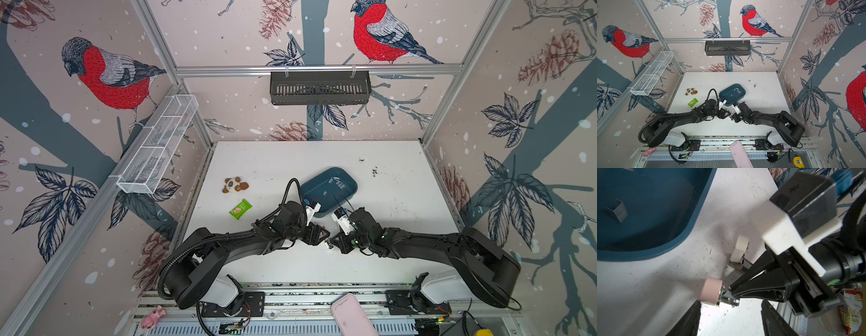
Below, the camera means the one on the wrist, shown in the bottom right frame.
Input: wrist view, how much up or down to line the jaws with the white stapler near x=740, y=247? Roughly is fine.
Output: up: 0.03 metres
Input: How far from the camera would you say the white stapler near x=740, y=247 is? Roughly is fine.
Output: 0.13 metres
